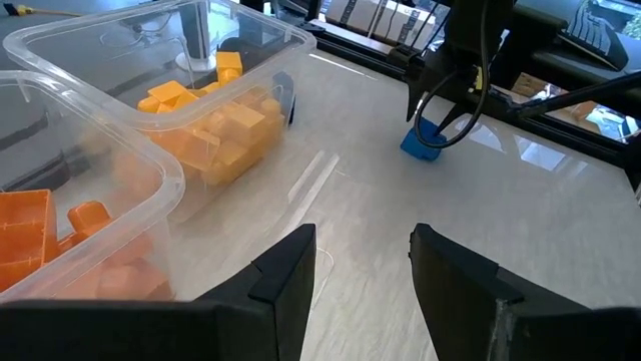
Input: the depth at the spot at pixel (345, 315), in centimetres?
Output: Somewhere near 31.7 cm.
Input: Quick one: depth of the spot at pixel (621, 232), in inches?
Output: Roughly 19.0 in.
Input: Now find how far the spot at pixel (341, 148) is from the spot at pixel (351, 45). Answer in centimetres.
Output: Roughly 37.4 cm.
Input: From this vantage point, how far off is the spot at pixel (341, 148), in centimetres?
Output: I'd estimate 49.7 cm.
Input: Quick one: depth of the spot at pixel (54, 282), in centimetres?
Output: About 15.0 cm.
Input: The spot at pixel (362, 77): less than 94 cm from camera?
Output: Yes.
